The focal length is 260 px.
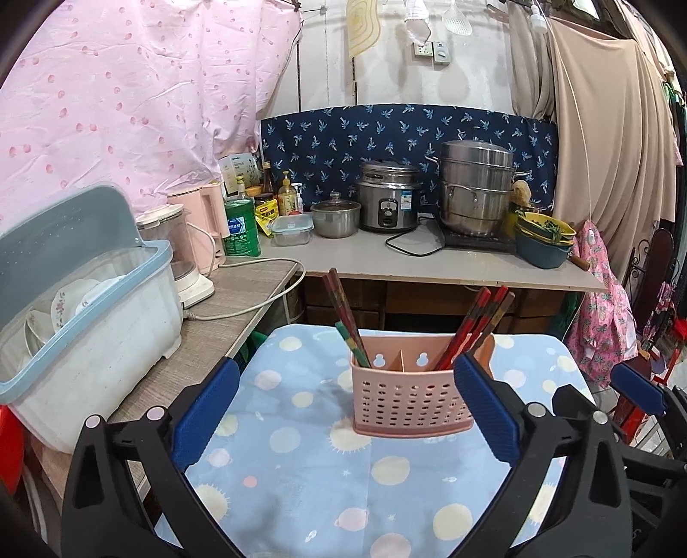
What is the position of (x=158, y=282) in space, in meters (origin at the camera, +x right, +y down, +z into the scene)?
(-0.283, 0.006, 0.331)

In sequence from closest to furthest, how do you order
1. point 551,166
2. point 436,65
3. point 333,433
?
1. point 333,433
2. point 551,166
3. point 436,65

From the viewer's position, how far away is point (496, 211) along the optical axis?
0.774m

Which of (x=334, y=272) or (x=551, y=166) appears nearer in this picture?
(x=334, y=272)

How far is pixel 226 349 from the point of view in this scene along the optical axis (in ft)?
1.376

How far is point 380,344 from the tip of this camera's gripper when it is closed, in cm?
21.0

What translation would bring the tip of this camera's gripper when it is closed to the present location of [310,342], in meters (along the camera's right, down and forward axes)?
(-0.070, 0.097, 0.397)

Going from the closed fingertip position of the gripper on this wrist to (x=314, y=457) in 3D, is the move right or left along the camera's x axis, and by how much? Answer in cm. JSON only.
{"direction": "left", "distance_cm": 4.2}

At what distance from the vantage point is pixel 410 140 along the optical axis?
40.17 inches

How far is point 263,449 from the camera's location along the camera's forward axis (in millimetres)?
312

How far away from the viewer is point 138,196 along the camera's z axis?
523 millimetres

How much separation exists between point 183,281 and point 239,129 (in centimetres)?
77.9

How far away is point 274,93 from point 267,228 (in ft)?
2.522

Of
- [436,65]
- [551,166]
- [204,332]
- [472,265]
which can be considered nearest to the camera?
[204,332]

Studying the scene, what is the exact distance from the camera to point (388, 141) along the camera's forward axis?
1045 millimetres

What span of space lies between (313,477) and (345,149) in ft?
3.903

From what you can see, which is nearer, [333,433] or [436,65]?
[333,433]

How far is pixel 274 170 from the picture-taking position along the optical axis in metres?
1.208

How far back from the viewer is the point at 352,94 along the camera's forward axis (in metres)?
1.052

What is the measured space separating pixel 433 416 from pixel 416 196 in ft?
2.703

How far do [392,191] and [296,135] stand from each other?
22.79 inches

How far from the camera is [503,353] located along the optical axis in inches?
17.70

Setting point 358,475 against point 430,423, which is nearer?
point 358,475

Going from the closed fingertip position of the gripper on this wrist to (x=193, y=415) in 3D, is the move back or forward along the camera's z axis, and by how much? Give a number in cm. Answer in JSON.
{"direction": "back", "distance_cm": 6.4}

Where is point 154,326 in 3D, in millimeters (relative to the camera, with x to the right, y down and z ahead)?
(-295, 75, 329)

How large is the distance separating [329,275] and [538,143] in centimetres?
121.4

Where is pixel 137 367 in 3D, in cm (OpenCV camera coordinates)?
(-31.5, 13.5, 29.3)
